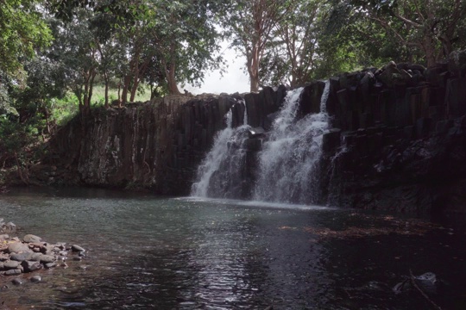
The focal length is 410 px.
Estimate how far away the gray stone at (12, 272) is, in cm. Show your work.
Edges: (4, 272), (21, 271)
True size: about 33.1 cm
Size in pixels = sqrt((21 - 4)^2 + (272 - 271)^2) = 17 px
Distance from the camera = focal length * true size / size in pixels = 410 * 33.1 / 17 = 798.3 cm
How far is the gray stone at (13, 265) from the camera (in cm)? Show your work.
Edges: (3, 265), (20, 263)
True size: about 33.2 cm
Size in pixels = sqrt((20 - 3)^2 + (265 - 263)^2) = 17 px
Distance from the camera = focal length * true size / size in pixels = 410 * 33.2 / 17 = 800.7 cm
